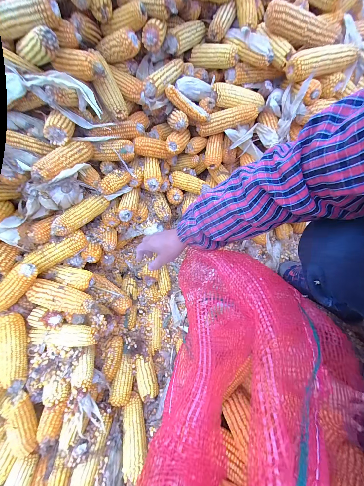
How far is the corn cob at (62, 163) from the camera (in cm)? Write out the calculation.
Opposite edges: (31, 175), (93, 144)
Actual span ≈ 15.1 cm
Apparent span = √((93 - 31)² + (175 - 144)²) = 69 px
Focal length ≈ 210 px
Depth = focal length · actual span / apparent span = 210 · 15.1 / 69 = 46.0 cm
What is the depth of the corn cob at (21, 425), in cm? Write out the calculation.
Opposite edges: (21, 393), (21, 458)
Actual span ≈ 13.2 cm
Apparent span = 458 - 393 = 65 px
Depth = focal length · actual span / apparent span = 210 · 13.2 / 65 = 42.6 cm
